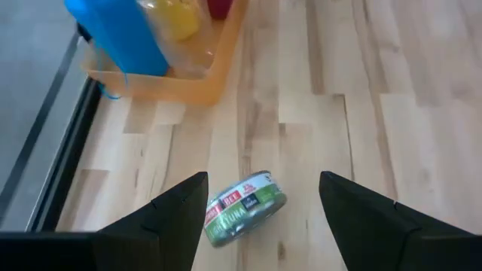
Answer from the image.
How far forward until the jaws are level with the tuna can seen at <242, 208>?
2.9 in

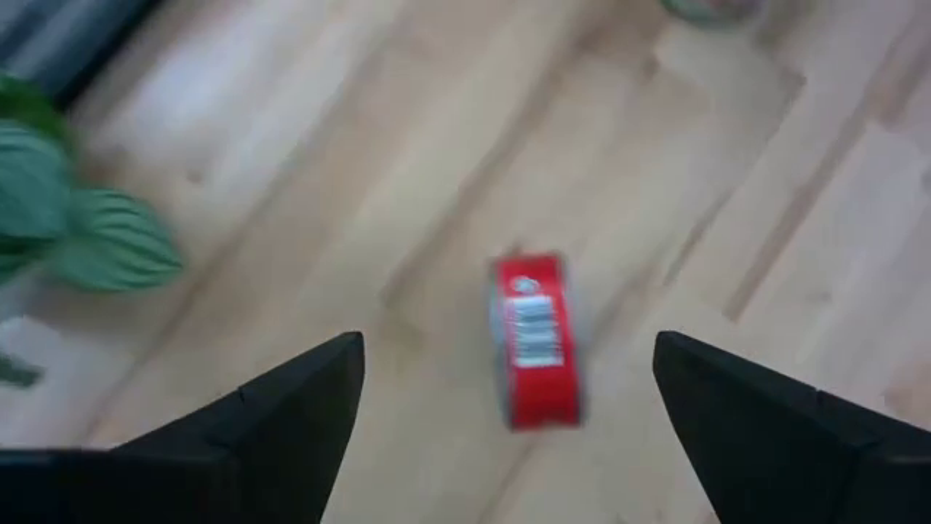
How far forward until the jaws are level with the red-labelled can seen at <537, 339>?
2.8 in

